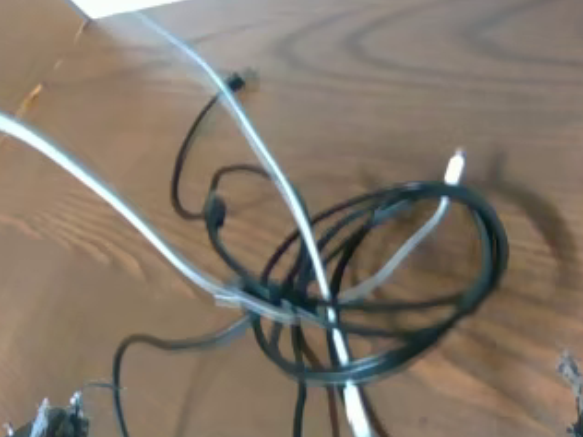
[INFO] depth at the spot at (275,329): 15 inches
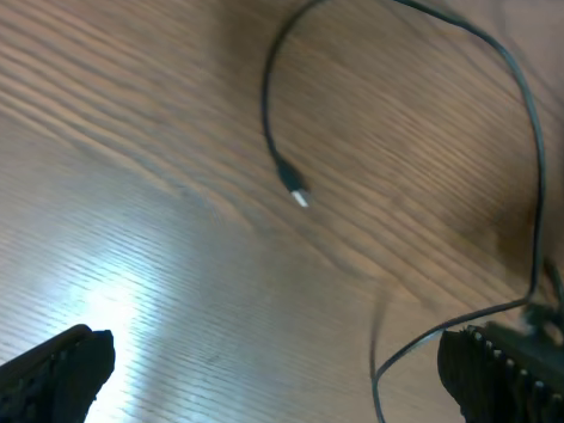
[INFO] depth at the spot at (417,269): 13 inches
